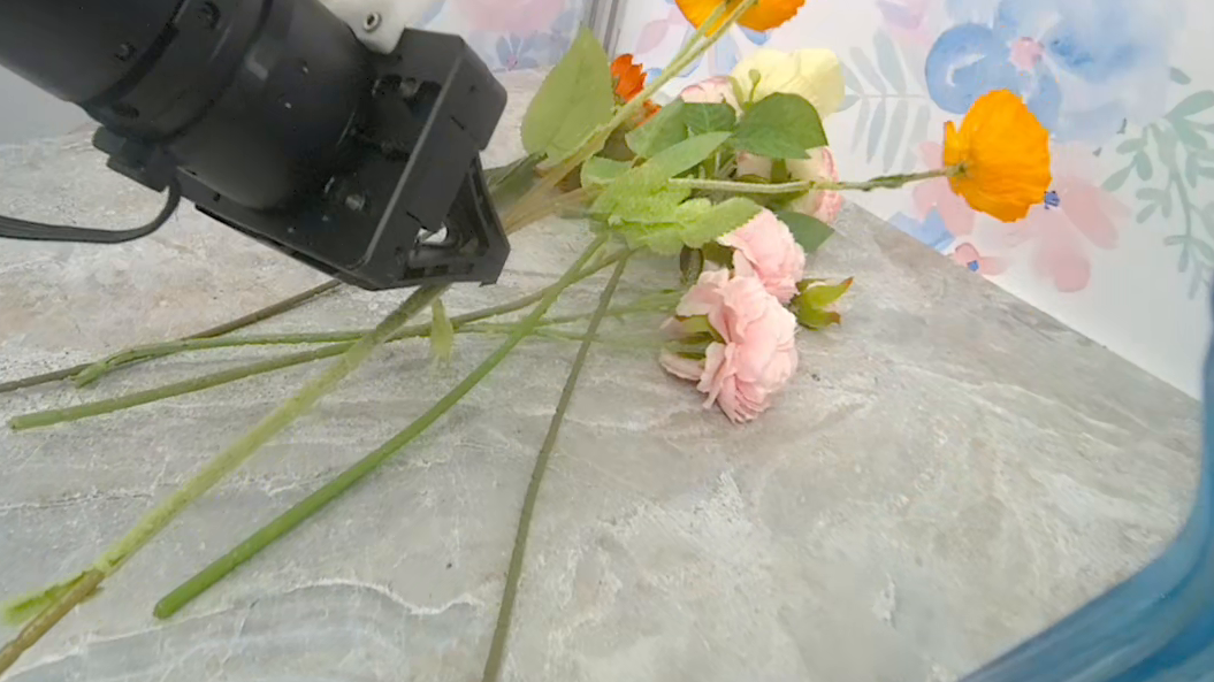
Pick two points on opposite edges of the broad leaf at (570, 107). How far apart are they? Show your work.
Real size ~ 7.7 cm
Edge pixels: (540, 152), (607, 56)
Size in pixels = sqrt((607 - 540)**2 + (152 - 56)**2) = 117 px
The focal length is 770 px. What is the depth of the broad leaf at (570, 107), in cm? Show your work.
Distance from the camera = focal length * real size / size in pixels = 770 * 7.7 / 117 = 50.7 cm
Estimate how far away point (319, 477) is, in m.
0.331
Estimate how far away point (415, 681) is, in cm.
27.0
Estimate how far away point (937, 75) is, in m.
0.600
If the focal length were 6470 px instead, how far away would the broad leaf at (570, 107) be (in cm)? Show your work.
Distance from the camera = focal length * real size / size in pixels = 6470 * 7.7 / 117 = 425.8 cm
